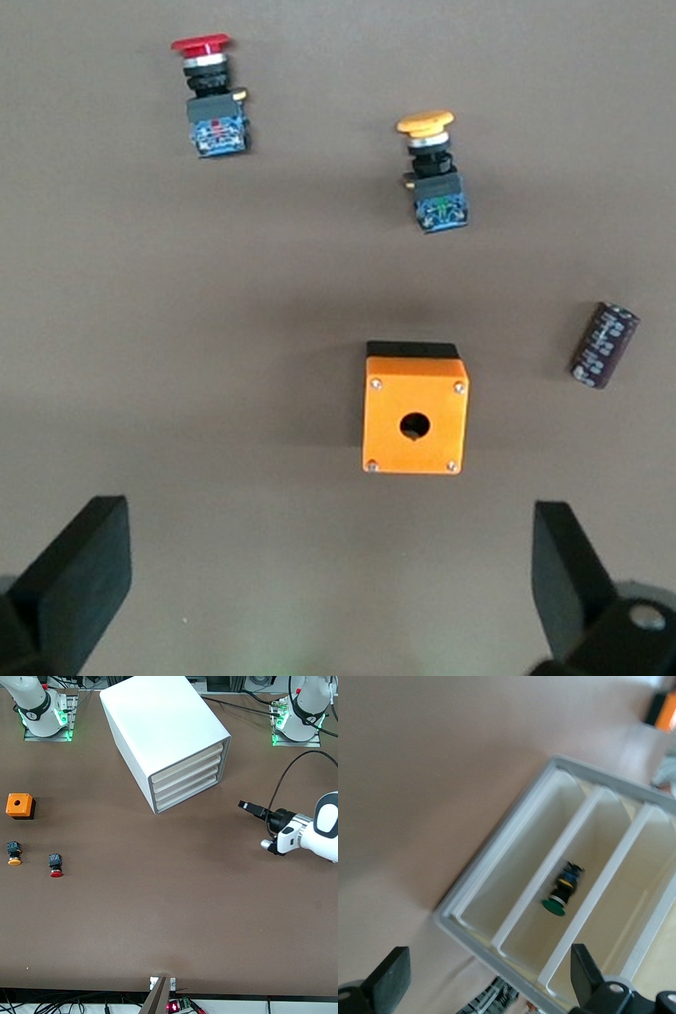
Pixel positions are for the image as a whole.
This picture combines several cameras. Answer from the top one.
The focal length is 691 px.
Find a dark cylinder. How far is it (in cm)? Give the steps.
Pixel: (605, 346)
Opposite edges: (582, 383), (620, 309)
Apparent span = √((620 − 582)² + (383 − 309)²) = 83 px
Actual span ≈ 6.4 cm
Distance = focal length × actual span ÷ apparent span = 691 × 6.4 ÷ 83 = 53.3 cm
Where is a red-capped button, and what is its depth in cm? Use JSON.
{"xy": [214, 97], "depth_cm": 45.6}
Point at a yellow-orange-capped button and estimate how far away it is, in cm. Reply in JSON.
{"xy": [432, 166], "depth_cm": 47.5}
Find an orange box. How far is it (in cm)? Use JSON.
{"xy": [415, 412], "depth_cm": 48.9}
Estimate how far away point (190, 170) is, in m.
0.495
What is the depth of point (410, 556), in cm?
60.0
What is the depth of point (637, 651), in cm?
9.7
